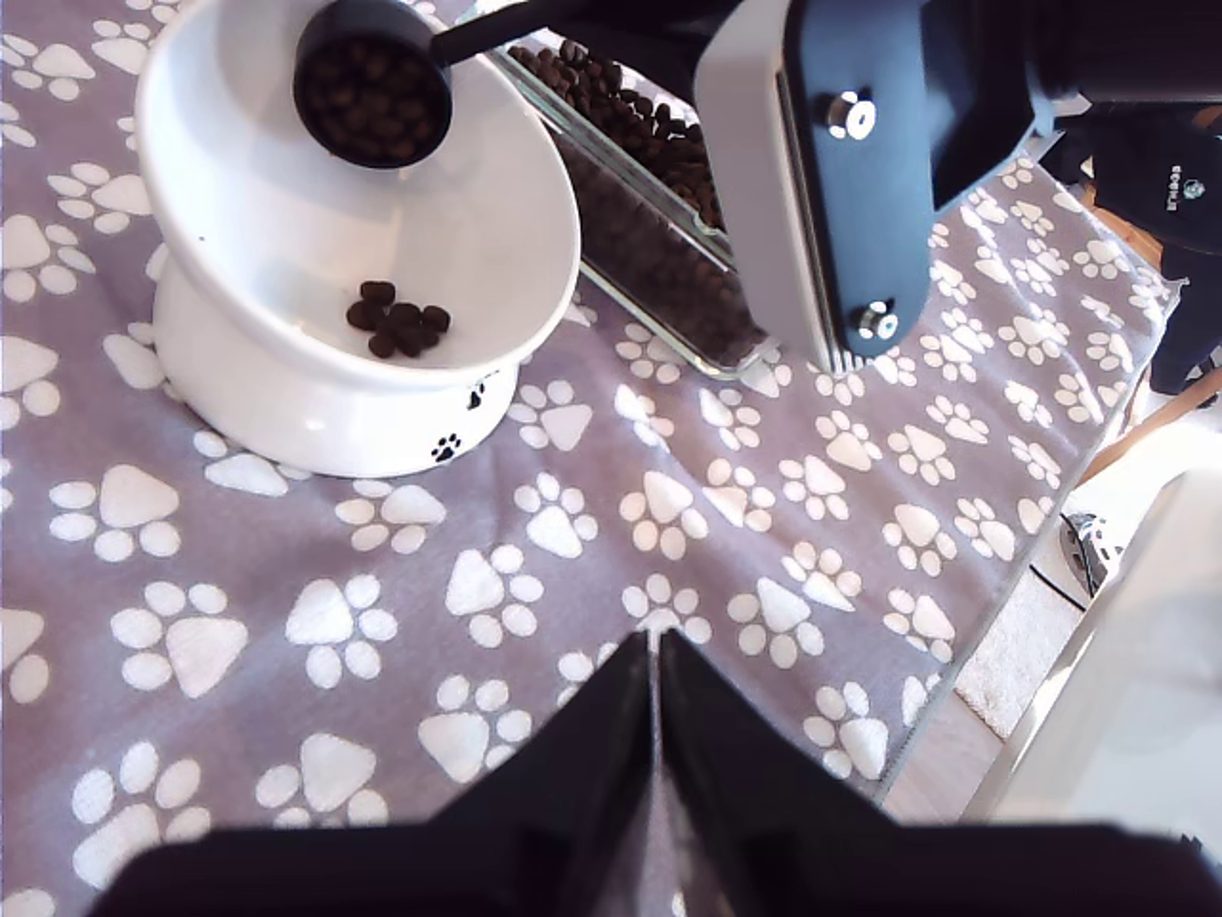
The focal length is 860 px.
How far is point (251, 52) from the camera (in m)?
0.249
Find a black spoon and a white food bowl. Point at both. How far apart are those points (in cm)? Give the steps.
Black spoon: at (371, 86), depth ≈ 25.8 cm
White food bowl: at (251, 230), depth ≈ 25.5 cm
Gap across the image ≈ 5.5 cm
Depth gap = 25.8 − 25.5 = 0.3 cm
Total distance = √(gap across the image² + depth gap²) = √(5.5² + 0.3²) = 5.5 cm
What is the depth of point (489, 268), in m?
0.297
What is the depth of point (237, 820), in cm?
21.1
